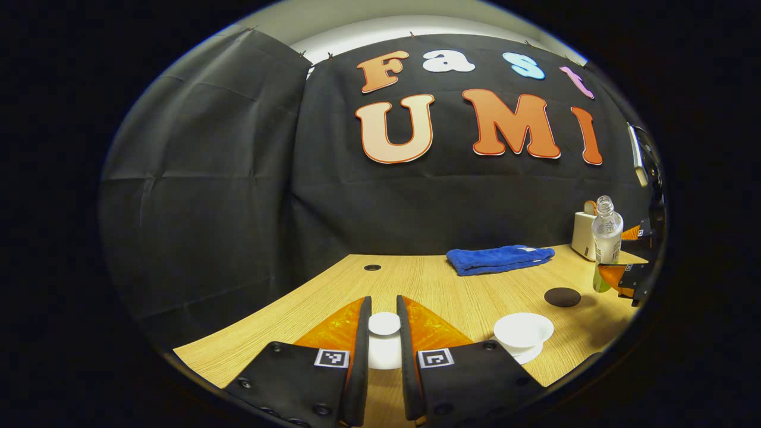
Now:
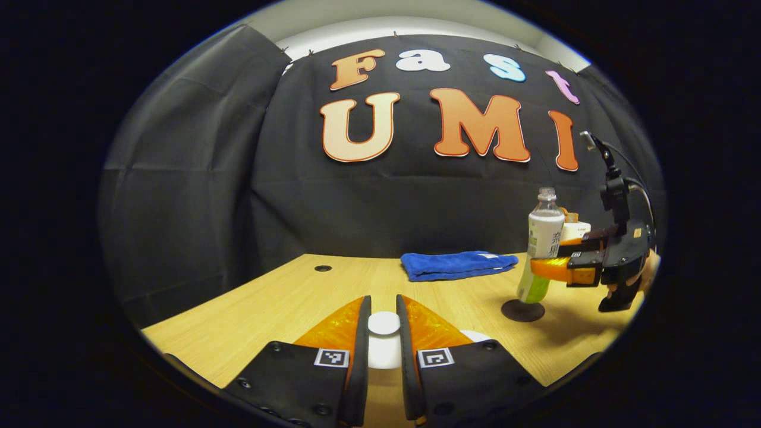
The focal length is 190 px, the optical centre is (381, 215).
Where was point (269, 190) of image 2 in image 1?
[311, 194]
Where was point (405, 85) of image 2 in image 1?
[435, 86]
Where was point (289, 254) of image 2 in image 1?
[333, 255]
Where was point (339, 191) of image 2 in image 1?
[384, 192]
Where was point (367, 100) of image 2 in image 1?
[402, 102]
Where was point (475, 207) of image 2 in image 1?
[514, 203]
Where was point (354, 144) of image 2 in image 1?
[395, 146]
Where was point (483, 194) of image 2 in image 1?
[520, 191]
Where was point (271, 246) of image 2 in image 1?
[315, 248]
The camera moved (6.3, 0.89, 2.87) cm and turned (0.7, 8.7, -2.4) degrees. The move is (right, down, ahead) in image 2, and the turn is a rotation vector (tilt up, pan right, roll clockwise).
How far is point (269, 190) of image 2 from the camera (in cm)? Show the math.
In image 1: (311, 194)
Lens distortion: too large to triangulate
Estimated depth ≈ 72.5 cm
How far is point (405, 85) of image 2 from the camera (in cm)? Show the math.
In image 1: (435, 86)
Lens distortion: too large to triangulate
Estimated depth ≈ 59.4 cm
